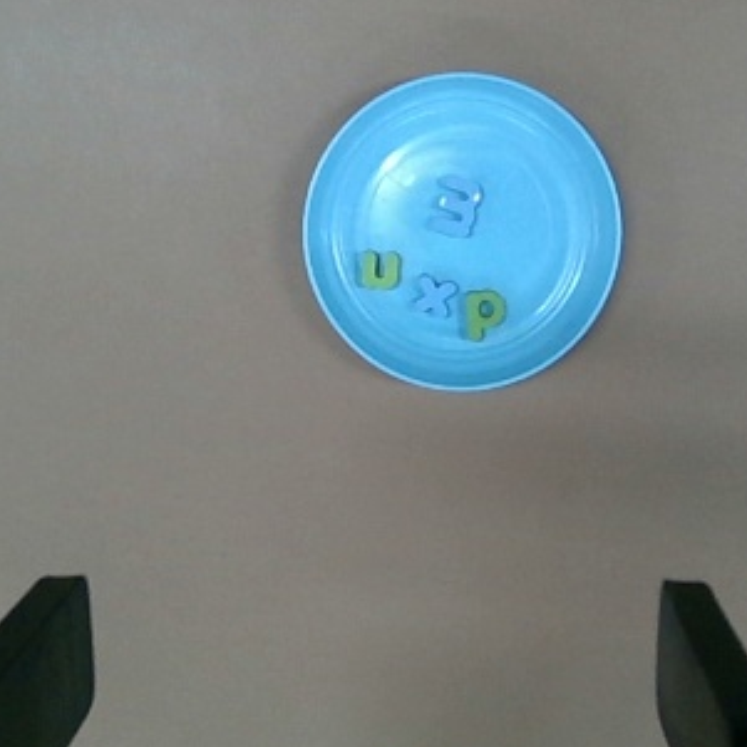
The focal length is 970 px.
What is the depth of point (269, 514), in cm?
64.3
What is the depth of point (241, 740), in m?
0.66
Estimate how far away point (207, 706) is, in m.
0.66
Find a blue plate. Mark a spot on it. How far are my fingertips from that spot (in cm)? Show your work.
Where the fingertips would meet: at (374, 634), depth ≈ 16.4 cm
Blue plate: at (462, 204), depth ≈ 62.4 cm
Forward = object depth − fingertip depth = 62.4 − 16.4 = 46.0 cm
Right of the fingertips ≈ 2.8 cm
Down from the fingertips ≈ -10.5 cm
Distance = √(forward² + right² + down²) = √(46.0² + 2.8² + (-10.5)²) = 47.3 cm
